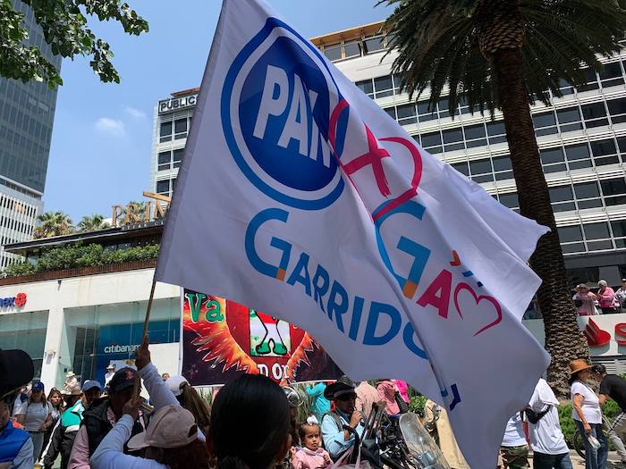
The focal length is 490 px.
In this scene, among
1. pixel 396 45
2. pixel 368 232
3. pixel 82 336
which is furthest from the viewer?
pixel 82 336

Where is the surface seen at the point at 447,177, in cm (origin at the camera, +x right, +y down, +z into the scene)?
(95, -40, 342)

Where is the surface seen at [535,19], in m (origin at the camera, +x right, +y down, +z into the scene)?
(6.09, -5.90, 13.31)

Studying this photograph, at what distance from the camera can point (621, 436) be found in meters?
7.12

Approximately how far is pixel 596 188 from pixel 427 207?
121 feet

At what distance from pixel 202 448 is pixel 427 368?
4.43 feet

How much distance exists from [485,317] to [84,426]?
8.59 feet

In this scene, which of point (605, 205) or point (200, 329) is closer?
point (200, 329)

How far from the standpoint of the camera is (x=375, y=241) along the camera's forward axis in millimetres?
2992

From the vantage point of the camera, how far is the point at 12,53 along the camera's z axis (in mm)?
5809

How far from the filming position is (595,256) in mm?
33375

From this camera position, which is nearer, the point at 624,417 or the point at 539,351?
the point at 539,351

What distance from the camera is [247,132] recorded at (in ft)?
9.85

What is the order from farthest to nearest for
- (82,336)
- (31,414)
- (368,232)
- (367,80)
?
(367,80) > (82,336) > (31,414) > (368,232)

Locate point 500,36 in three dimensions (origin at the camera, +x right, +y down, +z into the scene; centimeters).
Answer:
(478, -506, 1240)

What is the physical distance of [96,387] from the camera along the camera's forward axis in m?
5.11

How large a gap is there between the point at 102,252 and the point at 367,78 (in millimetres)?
26316

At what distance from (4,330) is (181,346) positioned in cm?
2429

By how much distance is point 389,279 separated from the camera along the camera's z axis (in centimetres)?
281

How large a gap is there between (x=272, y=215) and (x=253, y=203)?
0.13m

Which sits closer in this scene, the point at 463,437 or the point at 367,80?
the point at 463,437

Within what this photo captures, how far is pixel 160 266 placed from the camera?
2.62m

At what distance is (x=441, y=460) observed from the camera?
4.45 m
